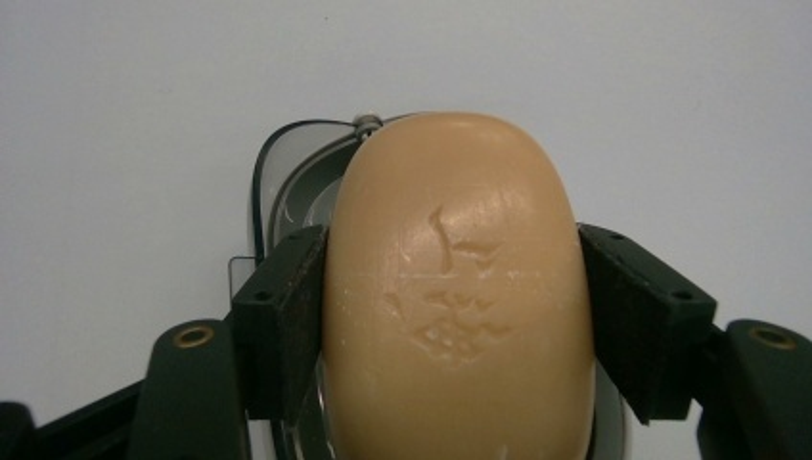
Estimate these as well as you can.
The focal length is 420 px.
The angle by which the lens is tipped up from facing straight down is 28 deg.
